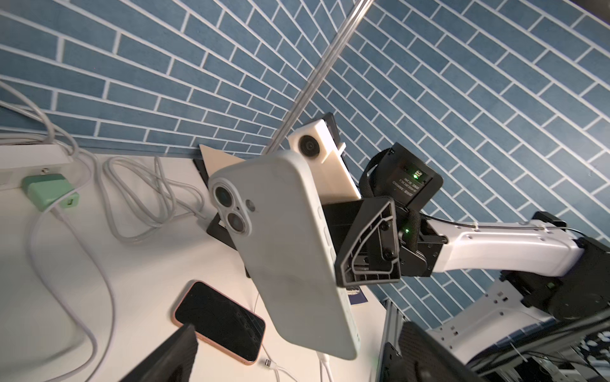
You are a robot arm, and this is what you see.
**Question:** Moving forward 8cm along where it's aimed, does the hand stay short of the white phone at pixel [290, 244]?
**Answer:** No.

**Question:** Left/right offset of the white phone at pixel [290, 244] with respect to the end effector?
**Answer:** 0.4cm left.

